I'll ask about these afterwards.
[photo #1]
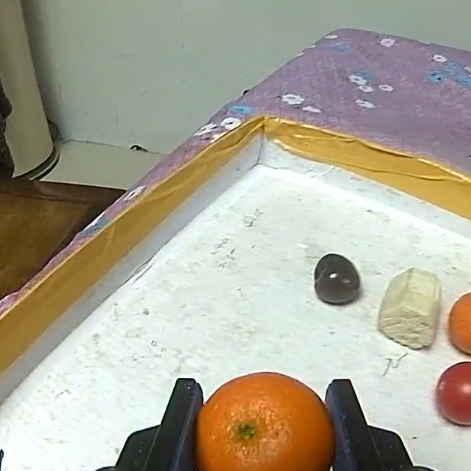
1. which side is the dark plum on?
Right
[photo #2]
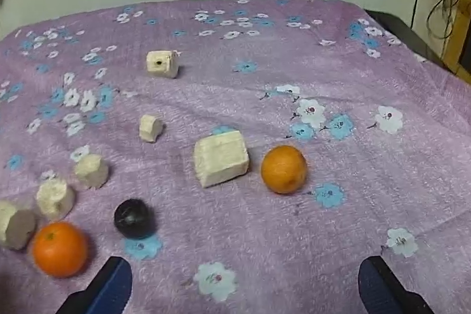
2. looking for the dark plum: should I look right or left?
Left
